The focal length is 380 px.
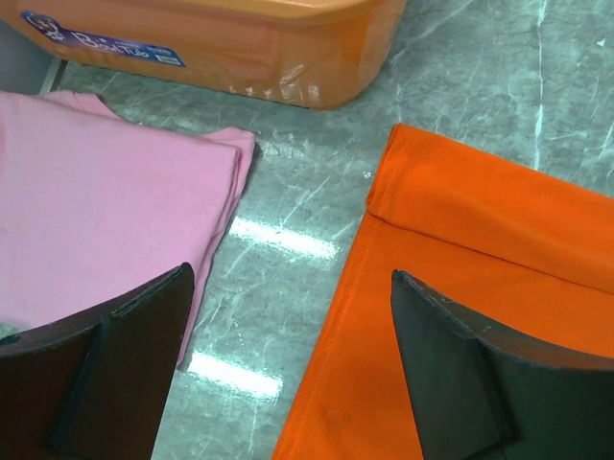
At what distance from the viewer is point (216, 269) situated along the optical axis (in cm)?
34.2

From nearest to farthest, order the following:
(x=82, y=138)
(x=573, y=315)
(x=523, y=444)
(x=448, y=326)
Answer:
(x=523, y=444) < (x=448, y=326) < (x=573, y=315) < (x=82, y=138)

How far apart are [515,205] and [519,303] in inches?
3.31

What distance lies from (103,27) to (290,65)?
5.40 inches

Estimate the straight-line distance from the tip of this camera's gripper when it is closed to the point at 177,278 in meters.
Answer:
0.043

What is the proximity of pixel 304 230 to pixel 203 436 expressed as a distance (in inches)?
7.88

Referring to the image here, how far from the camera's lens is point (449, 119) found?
13.64 inches

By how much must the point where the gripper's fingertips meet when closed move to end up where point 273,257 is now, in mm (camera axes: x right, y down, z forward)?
(-23, 5, 190)

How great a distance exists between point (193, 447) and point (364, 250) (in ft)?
0.743

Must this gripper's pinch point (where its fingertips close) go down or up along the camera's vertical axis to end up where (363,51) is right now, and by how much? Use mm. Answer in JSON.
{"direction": "up", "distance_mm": 140}

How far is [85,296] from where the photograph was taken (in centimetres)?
31.9

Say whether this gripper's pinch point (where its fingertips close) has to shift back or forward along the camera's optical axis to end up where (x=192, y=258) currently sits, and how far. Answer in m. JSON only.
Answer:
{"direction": "forward", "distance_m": 0.171}

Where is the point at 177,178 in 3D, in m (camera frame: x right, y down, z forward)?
(-0.113, -0.048, 0.331)

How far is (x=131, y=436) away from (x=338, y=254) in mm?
251

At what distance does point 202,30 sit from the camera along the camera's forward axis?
239 mm

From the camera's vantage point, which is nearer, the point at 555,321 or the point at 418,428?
the point at 418,428

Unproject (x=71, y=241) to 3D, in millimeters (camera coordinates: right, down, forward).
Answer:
(-207, 8, 330)

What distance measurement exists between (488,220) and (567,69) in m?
0.166

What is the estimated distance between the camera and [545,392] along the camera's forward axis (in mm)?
53

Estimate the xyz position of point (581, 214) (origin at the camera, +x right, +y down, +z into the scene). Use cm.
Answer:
(23.8, -1.6, 32.0)

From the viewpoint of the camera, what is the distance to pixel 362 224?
337 millimetres

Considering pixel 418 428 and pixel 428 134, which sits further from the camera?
pixel 428 134

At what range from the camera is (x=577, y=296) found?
1.028ft

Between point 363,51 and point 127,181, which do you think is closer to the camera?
point 363,51

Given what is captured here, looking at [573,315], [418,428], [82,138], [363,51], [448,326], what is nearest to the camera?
[448,326]

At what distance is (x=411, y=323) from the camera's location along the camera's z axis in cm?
12.2

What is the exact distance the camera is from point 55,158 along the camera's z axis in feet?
1.128
